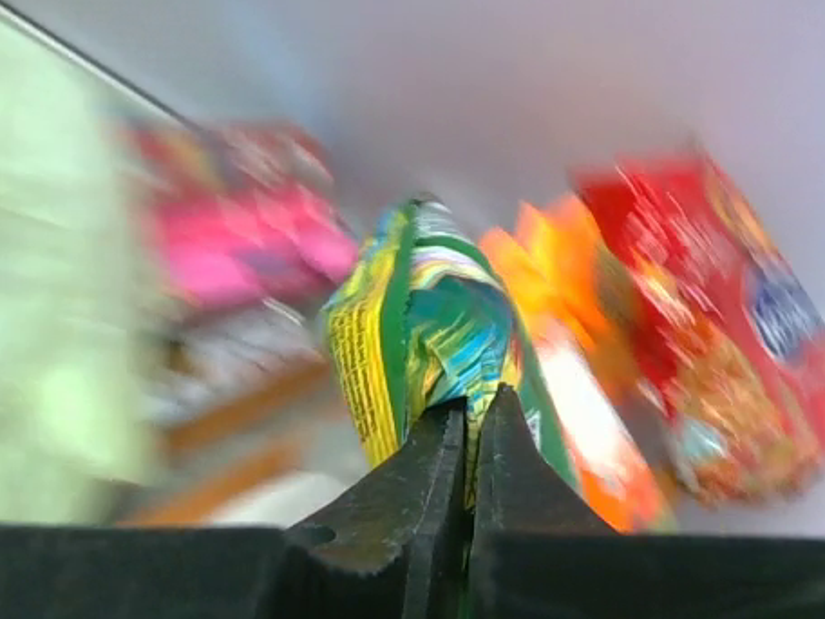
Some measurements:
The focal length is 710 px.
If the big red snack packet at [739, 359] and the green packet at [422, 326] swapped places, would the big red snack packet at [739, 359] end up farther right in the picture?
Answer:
no
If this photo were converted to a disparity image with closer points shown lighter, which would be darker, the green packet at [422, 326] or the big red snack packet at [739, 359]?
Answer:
the big red snack packet
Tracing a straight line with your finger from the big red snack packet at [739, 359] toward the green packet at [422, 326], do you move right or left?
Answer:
left
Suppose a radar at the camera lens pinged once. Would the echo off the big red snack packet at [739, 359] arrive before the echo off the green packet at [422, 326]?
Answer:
no
